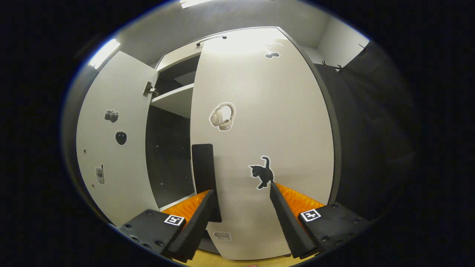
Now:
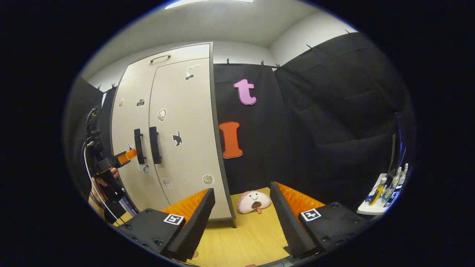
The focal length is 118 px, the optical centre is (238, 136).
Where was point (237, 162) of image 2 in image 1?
hidden
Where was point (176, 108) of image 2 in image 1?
[258, 105]
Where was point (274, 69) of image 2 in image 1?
[337, 71]
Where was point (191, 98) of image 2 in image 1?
[288, 88]
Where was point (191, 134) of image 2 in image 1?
[294, 162]
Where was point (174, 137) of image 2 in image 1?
[255, 168]
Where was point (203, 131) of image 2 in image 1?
[317, 157]
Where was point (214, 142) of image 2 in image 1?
[331, 177]
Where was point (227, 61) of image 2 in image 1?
hidden
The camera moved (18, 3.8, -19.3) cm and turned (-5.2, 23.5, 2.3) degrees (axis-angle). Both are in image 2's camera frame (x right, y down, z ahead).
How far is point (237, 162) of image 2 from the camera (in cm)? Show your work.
Same point in image 1: hidden, so can't triangulate
Depth by eye ≈ 98.2 cm
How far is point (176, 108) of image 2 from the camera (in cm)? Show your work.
Same point in image 1: (258, 105)
Lens distortion: too large to triangulate
Depth by eye ≈ 38.0 cm
